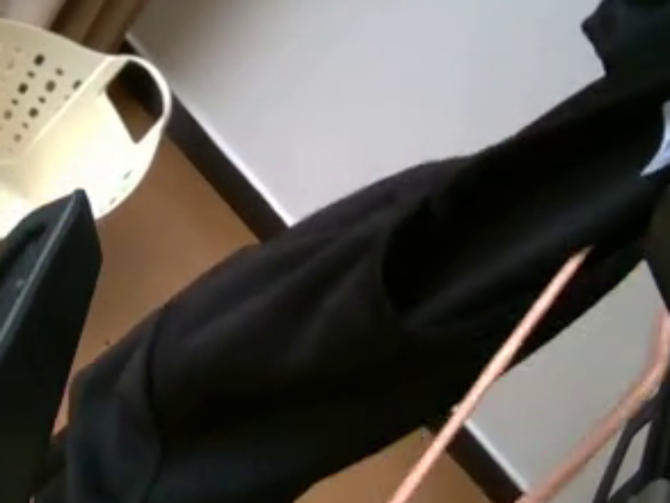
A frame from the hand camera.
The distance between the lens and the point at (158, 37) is 1.56 meters.
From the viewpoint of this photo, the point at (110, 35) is 1.38 meters away.
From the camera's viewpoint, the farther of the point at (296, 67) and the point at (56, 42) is the point at (296, 67).
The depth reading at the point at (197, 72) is 1.54 meters.
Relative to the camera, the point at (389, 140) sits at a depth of 1.41 meters.
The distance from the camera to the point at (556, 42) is 1.20 meters.
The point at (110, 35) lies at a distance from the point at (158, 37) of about 0.19 meters.
